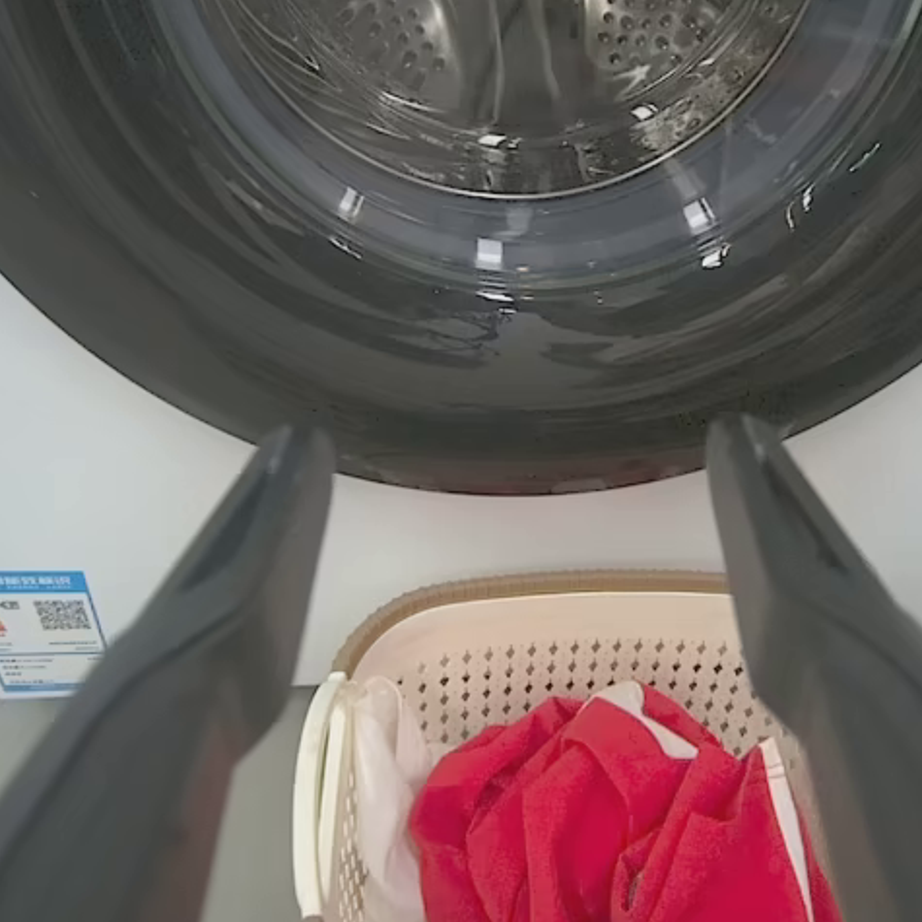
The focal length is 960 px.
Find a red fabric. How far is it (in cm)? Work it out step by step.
Position in the image: (606, 868)
Edge pixels: (416, 846), (783, 846)
Span in pixels = 783 − 416 = 367 px
Physical span ≈ 19.1 cm
Depth = focal length × physical span ÷ span in pixels = 960 × 19.1 ÷ 367 = 50.0 cm
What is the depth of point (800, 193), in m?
0.451
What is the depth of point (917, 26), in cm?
40.7
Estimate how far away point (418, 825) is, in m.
0.508
